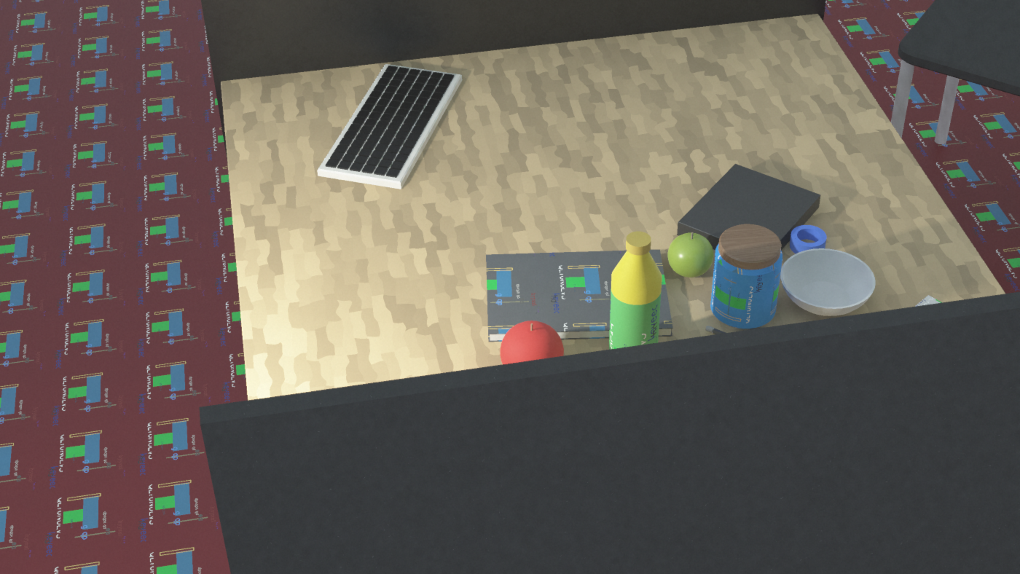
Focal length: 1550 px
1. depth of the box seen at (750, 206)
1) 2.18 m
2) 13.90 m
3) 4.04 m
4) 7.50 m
1
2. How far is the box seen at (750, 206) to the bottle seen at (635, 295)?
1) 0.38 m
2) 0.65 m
1
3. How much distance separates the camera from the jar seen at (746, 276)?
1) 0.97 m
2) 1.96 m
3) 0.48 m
2
